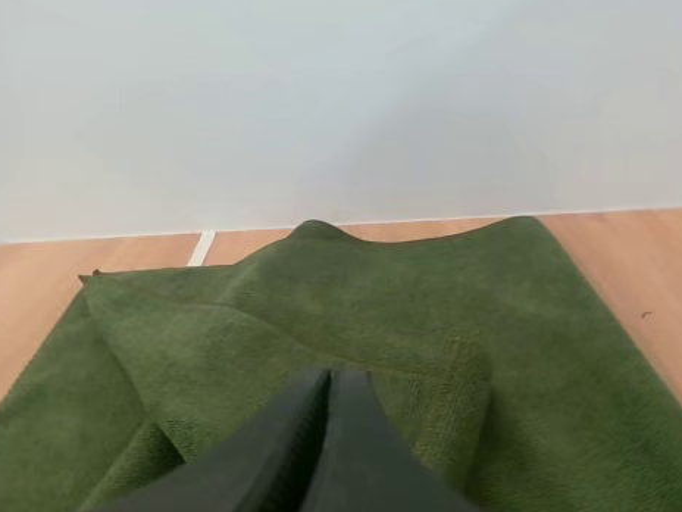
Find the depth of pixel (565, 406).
approximately 28.6 cm
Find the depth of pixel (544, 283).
approximately 37.9 cm
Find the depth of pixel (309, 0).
approximately 40.5 cm
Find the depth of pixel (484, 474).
approximately 25.6 cm
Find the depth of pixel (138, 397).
approximately 32.9 cm
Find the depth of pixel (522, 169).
approximately 46.3 cm
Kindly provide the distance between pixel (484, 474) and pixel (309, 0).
approximately 33.0 cm
